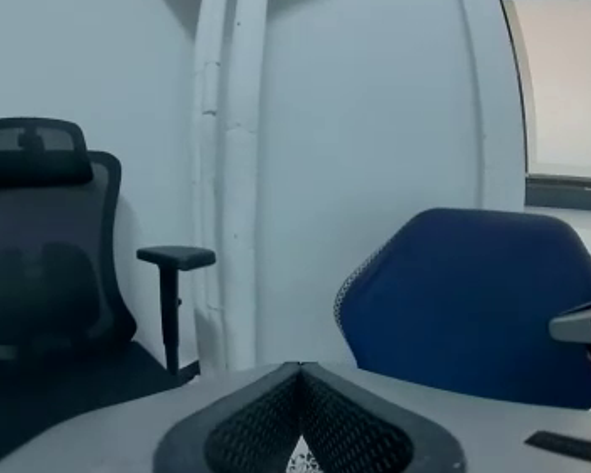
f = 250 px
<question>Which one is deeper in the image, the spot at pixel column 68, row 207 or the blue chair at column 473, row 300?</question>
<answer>the spot at pixel column 68, row 207</answer>
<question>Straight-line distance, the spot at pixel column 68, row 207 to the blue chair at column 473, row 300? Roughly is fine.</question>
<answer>90cm</answer>
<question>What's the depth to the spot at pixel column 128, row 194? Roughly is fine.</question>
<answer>76cm</answer>
